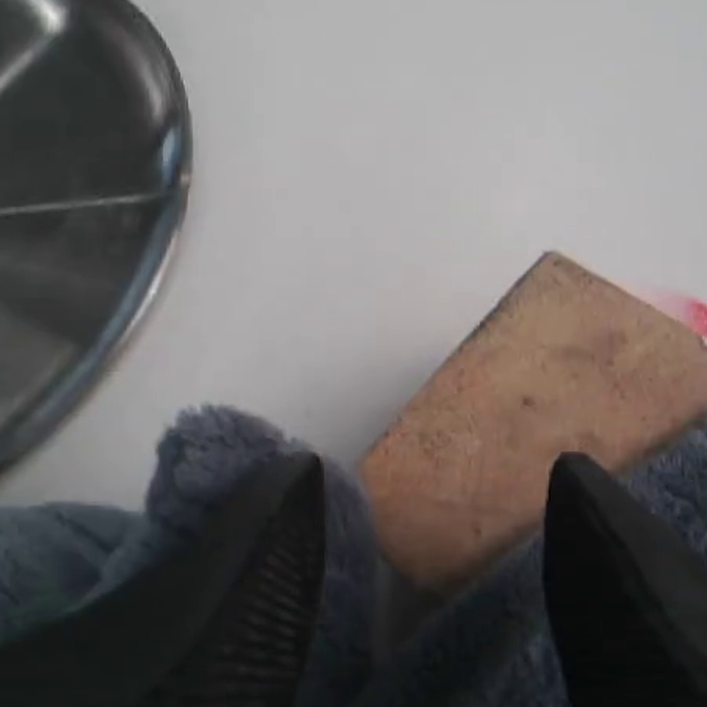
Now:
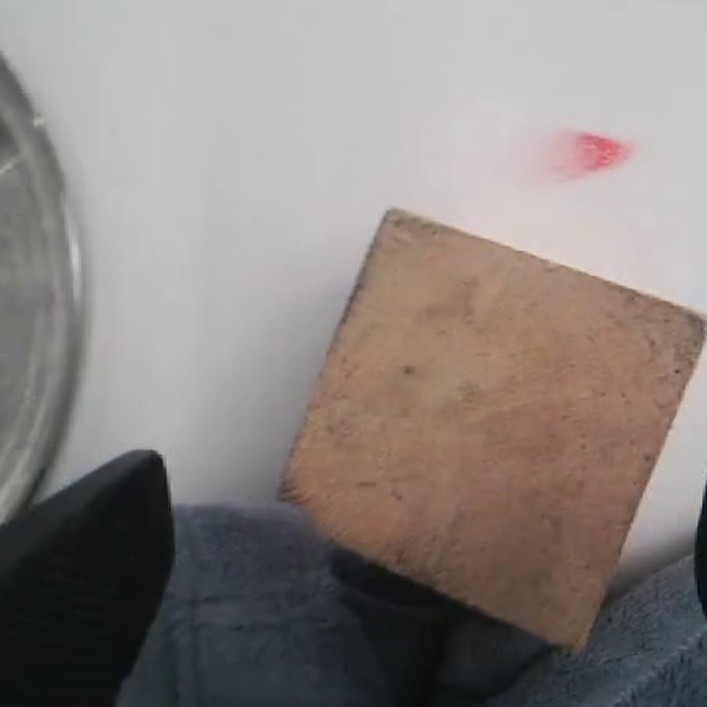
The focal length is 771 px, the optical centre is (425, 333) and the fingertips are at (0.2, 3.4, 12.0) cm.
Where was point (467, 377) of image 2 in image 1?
[590, 426]
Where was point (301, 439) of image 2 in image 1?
[389, 437]
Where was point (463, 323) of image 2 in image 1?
[599, 372]
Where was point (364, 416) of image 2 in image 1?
[465, 434]
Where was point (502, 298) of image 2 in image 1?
[648, 360]
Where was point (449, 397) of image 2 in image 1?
[565, 440]
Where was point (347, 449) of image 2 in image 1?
[435, 462]
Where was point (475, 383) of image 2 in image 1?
[598, 435]
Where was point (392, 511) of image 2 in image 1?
[464, 543]
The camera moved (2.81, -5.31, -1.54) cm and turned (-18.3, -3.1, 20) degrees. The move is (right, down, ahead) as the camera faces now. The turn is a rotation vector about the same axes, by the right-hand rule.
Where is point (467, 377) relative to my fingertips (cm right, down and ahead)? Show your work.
Same point in image 1: (590, 426)
Lens distortion: small
Without the rotation = (590, 426) rotated by (18.3, 3.1, -20) degrees = (617, 109)
Shift in y = 109 − 377 = -268 px
Pixels from centre = 109 − 333 = -224 px
Depth = (focal length × move down − pixels from centre × move ahead) / shift = (771 × (-5.31) − (-224) × (-1.54)) / (-268) = (-4094.01 − 344.96) / (-268) = -4438.97 / (-268) = 16.6 cm
Right of the camera = (x − centre x) × depth / focal length = (467 − 425) × 16.6 / 771 = 0.9 cm
Down from the camera = (y − centre y) × depth / focal length = (377 − 333) × 16.6 / 771 = 0.9 cm
From the fingertips = (right, down, depth) − fingertips = (0.9, 0.9, 16.6) − (0.2, 3.4, 12.0) = (0.7, -2.5, 4.6) cm
Is that point where the fingertips would close? no
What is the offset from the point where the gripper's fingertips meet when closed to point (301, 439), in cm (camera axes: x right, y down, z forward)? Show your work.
Same point in image 1: (389, 437)
Lens distortion: small
Without the rotation = (389, 437) rotated by (18.3, 3.1, -20) degrees = (425, 192)
Shift in y = 192 − 439 = -247 px
Pixels from centre = 192 − 333 = -141 px
Depth = (focal length × move down − pixels from centre × move ahead) / shift = (771 × (-5.31) − (-141) × (-1.54)) / (-247) = (-4094.01 − 217.14) / (-247) = -4311.15 / (-247) = 17.5 cm
Right of the camera = (x − centre x) × depth / focal length = (301 − 425) × 17.5 / 771 = -2.8 cm
Down from the camera = (y − centre y) × depth / focal length = (439 − 333) × 17.5 / 771 = 2.4 cm
From the fingertips = (right, down, depth) − fingertips = (-2.8, 2.4, 17.5) − (0.2, 3.4, 12.0) = (-3.0, -1.0, 5.5) cm
Is that point where the fingertips would close? no
